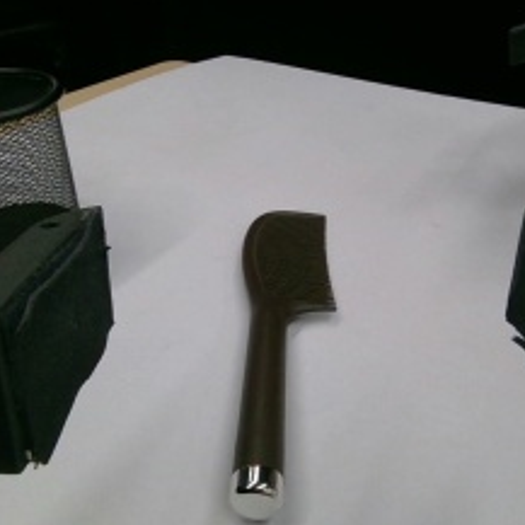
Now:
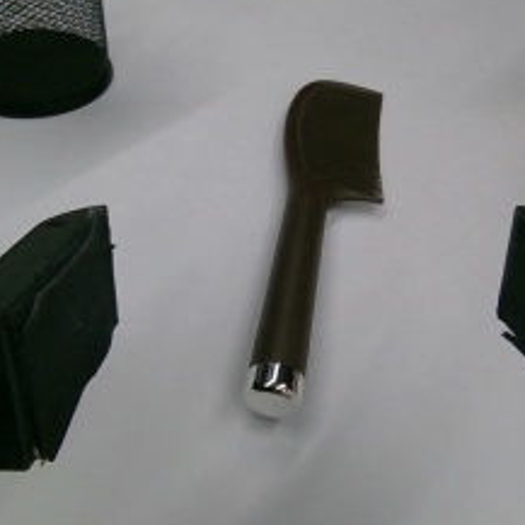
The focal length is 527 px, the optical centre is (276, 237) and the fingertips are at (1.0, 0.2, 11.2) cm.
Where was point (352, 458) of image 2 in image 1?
out of view
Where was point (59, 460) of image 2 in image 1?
out of view
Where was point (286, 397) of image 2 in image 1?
[268, 496]
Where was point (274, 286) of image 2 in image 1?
[247, 397]
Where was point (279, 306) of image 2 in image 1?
[253, 413]
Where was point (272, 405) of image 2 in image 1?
[257, 507]
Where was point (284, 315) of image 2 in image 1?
[258, 421]
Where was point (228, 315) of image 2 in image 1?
[208, 432]
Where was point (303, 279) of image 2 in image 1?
[272, 385]
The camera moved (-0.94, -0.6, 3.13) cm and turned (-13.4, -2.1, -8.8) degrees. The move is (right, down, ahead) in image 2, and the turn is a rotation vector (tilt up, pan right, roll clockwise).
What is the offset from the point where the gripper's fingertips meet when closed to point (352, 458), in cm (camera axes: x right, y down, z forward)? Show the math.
In image 1: out of view, so can't triangulate
Estimated depth: about 17.1 cm
Right of the camera = (x - centre x) * depth / focal length = (352 - 276) * 17.1 / 527 = 2.5 cm
Down from the camera = (y - centre y) * depth / focal length = (458 - 237) * 17.1 / 527 = 7.2 cm
From the fingertips = (right, down, depth) - fingertips = (2.5, 7.2, 17.1) - (1.0, 0.2, 11.2) = (1.5, 7.0, 5.9) cm
Between the fingers? no
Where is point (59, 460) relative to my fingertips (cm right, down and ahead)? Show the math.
In image 1: out of view, so can't triangulate
Estimated depth: about 16.0 cm
Right of the camera = (x - centre x) * depth / focal length = (59 - 276) * 16.0 / 527 = -6.6 cm
Down from the camera = (y - centre y) * depth / focal length = (460 - 237) * 16.0 / 527 = 6.8 cm
From the fingertips = (right, down, depth) - fingertips = (-6.6, 6.8, 16.0) - (1.0, 0.2, 11.2) = (-7.6, 6.6, 4.8) cm
Between the fingers? no
